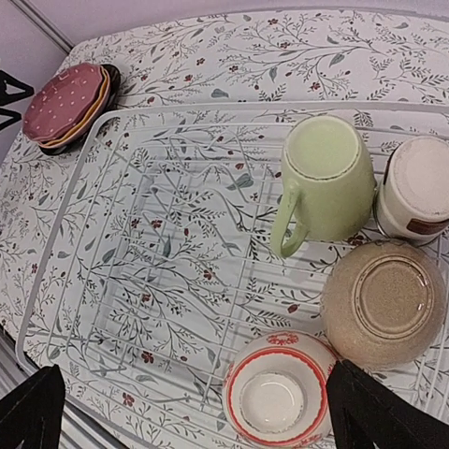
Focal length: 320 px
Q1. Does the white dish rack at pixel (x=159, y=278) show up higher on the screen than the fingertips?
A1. yes

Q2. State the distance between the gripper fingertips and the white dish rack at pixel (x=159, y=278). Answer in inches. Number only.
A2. 11.5

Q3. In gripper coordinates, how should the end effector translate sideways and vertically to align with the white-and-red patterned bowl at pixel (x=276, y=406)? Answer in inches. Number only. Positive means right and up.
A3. [2.4, -4.6]

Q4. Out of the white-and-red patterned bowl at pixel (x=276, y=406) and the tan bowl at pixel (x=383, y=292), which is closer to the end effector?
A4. white-and-red patterned bowl

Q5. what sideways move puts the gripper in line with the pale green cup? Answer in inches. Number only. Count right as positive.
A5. 3.6

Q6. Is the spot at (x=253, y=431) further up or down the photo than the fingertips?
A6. down

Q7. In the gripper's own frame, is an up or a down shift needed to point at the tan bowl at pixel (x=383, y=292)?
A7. down

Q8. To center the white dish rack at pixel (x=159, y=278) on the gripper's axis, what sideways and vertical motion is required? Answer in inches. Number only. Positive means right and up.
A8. [-1.5, -5.4]

